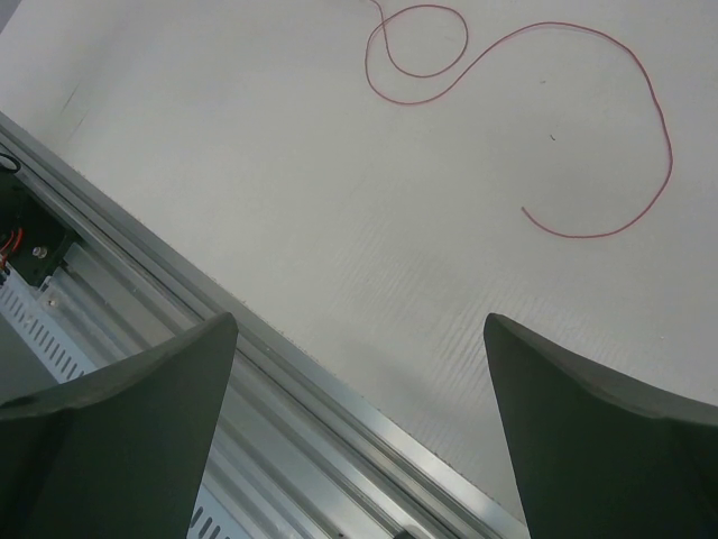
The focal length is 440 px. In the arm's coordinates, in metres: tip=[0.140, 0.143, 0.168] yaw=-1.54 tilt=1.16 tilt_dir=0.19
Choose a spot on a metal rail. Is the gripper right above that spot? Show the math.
Metal rail: at (281, 371)
Going straight down, the gripper lands at: (438, 357)
Error right in the picture ≈ -0.121 m
Error up in the picture ≈ -0.007 m
Picture right, in the arm's axes = (cos(yaw), sin(yaw)) = (cos(-1.54), sin(-1.54)) = (0.031, -1.000)
Picture up, in the arm's axes = (-sin(yaw), cos(yaw)) = (1.000, 0.031)
Move = error right * picture right + error up * picture up = -0.121 * (0.031, -1.000) + (-0.007) * (1.000, 0.031) = (-0.011, 0.121) m
Goal = tip + move = (0.140, 0.143) + (-0.011, 0.121) = (0.129, 0.264) m
Length of the move = sqrt((-0.011)^2 + 0.121^2) = 0.121 m
Lined up (within 0.02 m)? 0.121 >= 0.02, so no
